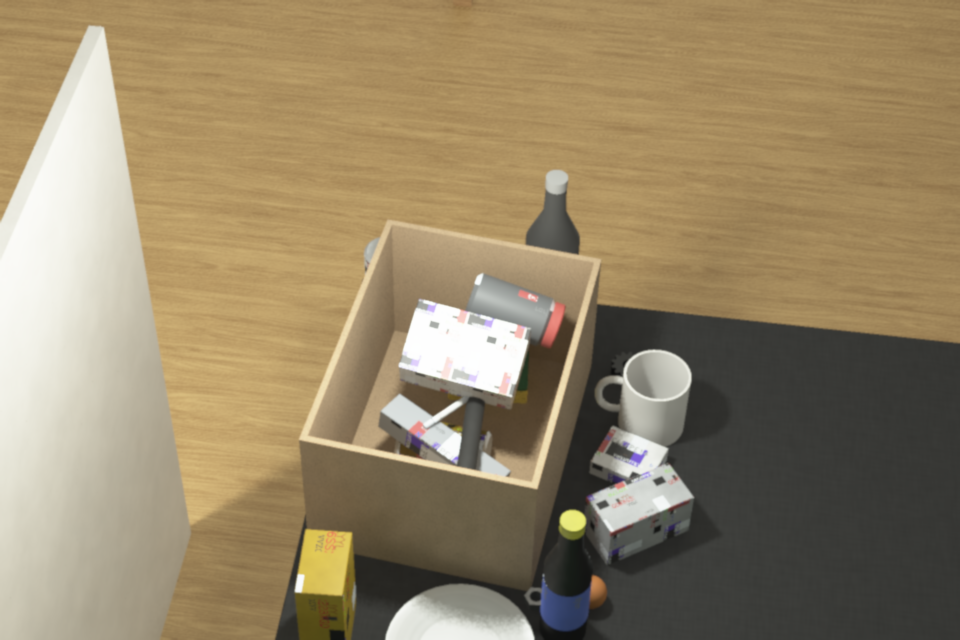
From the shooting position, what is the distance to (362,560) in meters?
2.334

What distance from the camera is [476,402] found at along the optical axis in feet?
7.748

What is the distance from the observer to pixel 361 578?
2.315 m

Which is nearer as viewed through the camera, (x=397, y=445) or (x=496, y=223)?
(x=397, y=445)

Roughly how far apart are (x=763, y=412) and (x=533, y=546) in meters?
0.462

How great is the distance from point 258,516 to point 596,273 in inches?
44.92

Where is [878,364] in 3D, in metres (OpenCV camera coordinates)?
(0.578, 0.064, 2.582)

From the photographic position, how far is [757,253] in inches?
148.40

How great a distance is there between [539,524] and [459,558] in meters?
0.117

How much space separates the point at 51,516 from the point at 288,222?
148.9cm

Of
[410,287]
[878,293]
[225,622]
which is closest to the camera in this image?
[410,287]

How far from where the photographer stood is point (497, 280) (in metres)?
2.397

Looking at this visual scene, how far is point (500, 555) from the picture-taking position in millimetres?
2263

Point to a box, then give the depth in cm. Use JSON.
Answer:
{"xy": [638, 513], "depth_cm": 230.1}

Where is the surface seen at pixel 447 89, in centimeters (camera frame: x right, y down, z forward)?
(-7.5, -53.2, 411.1)

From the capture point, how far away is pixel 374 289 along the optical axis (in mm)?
2414

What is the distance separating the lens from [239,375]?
11.530ft

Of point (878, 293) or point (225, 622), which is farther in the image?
point (878, 293)
